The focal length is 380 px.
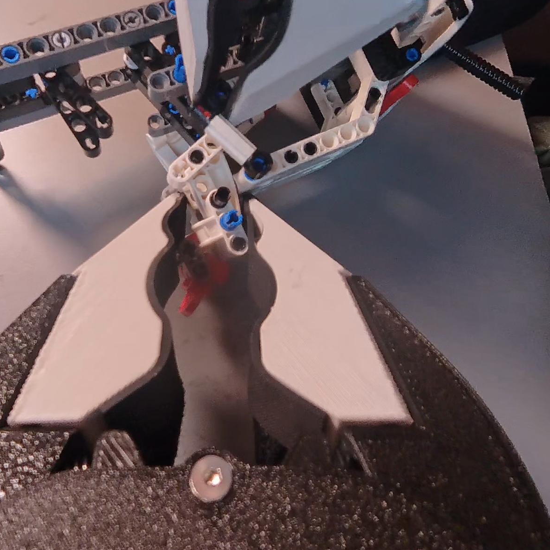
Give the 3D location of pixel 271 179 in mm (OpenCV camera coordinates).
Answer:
(-3, -37, 139)

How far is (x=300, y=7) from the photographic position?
0.274 ft

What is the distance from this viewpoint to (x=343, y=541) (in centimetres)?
5.1

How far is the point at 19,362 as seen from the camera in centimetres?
6.8

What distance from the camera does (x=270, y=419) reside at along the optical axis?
0.256 ft

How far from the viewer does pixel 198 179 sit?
0.124 metres

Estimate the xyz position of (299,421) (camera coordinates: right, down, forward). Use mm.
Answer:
(3, 26, 73)

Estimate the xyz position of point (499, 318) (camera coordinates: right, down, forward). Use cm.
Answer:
(9.7, 1.7, 18.7)

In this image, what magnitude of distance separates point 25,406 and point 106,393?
0.014 meters

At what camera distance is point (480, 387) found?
17.7 cm

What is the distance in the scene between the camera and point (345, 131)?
5.59 inches

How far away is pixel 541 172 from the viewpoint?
0.694ft

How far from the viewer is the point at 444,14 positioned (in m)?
0.133
